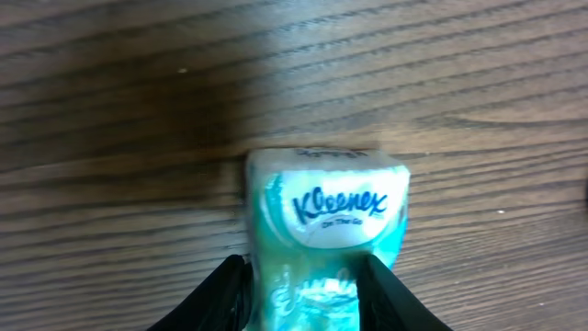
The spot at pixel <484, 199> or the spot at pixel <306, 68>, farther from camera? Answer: When the spot at pixel <484, 199> and the spot at pixel <306, 68> are compared by camera distance, the farther is the spot at pixel <484, 199>.
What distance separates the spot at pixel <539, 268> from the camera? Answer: In camera coordinates, the spot at pixel <539, 268> has a depth of 160 mm.
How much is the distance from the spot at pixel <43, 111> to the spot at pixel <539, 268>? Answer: The actual distance between the spot at pixel <43, 111> and the spot at pixel <539, 268> is close to 232 mm.
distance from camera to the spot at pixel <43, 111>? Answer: The spot at pixel <43, 111> sits 90 mm from the camera.
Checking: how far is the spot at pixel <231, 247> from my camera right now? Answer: As far as I can tell, the spot at pixel <231, 247> is 118 mm from the camera.
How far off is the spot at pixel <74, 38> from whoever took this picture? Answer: The spot at pixel <74, 38> appears at a camera distance of 86 mm.
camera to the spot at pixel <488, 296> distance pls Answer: Looking through the camera, the spot at pixel <488, 296> is about 159 mm away.
